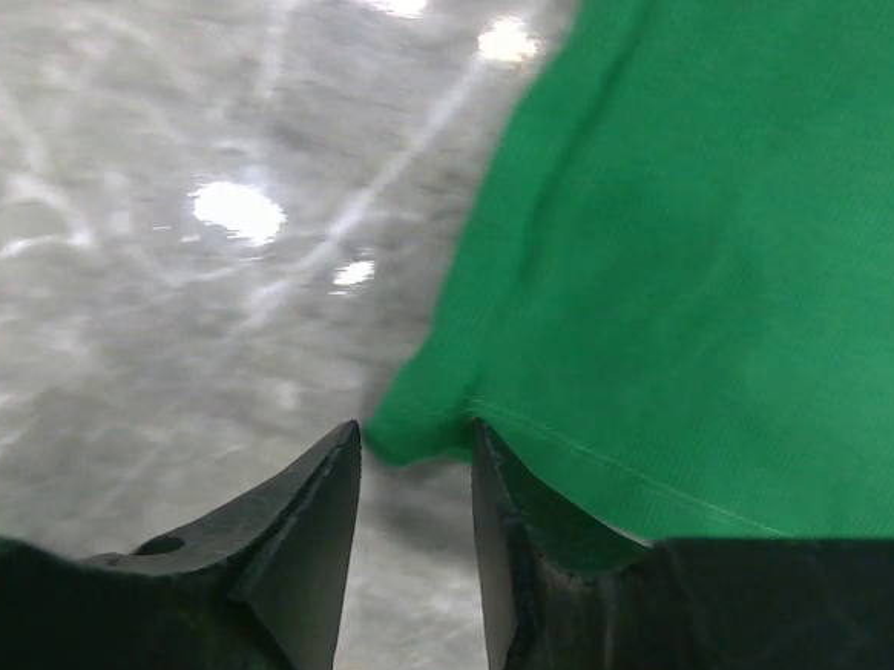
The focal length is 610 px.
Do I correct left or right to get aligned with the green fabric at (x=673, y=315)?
right
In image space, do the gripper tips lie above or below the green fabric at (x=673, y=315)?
below
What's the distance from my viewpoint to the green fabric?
about 14.0 cm
